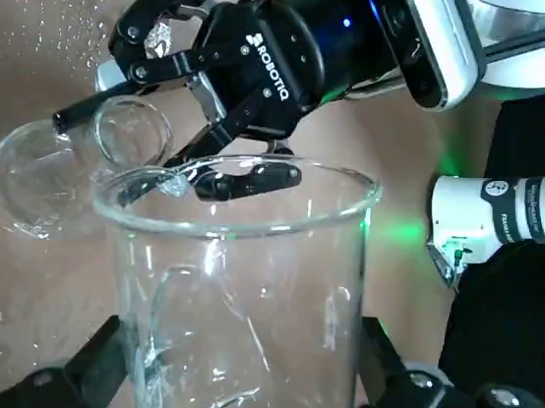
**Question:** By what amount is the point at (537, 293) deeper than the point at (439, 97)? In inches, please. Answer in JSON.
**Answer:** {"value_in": 22}

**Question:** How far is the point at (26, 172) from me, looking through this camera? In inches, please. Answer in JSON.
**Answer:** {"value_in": 10}

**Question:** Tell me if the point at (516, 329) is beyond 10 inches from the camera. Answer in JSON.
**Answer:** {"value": true}

